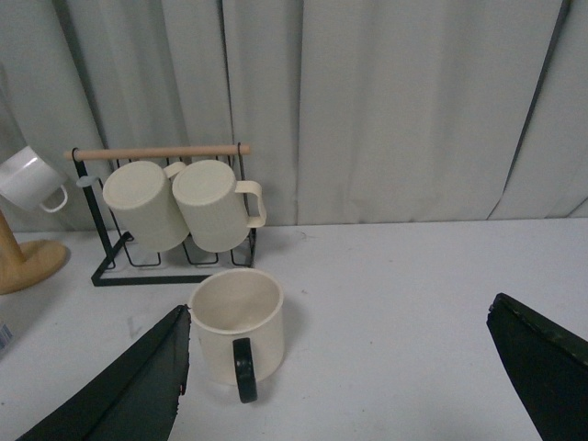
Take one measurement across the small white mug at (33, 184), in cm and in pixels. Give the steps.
Real size ≈ 9.5 cm
Edge pixels: (5, 161), (61, 208)
Size in pixels = sqrt((61 - 5)^2 + (208 - 161)^2) = 73 px
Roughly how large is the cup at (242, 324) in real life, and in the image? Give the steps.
Real size ≈ 11.8 cm
Edge pixels: (227, 270), (259, 380)
Size in pixels = sqrt((259 - 227)^2 + (380 - 270)^2) = 115 px
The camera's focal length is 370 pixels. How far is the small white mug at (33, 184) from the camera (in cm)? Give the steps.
Distance from the camera = focal length * real size / size in pixels = 370 * 9.5 / 73 = 48.2 cm
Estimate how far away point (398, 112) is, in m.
0.51
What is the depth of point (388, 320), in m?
0.44
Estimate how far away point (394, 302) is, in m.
0.47
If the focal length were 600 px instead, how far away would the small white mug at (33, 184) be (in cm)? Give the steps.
Distance from the camera = focal length * real size / size in pixels = 600 * 9.5 / 73 = 78.1 cm
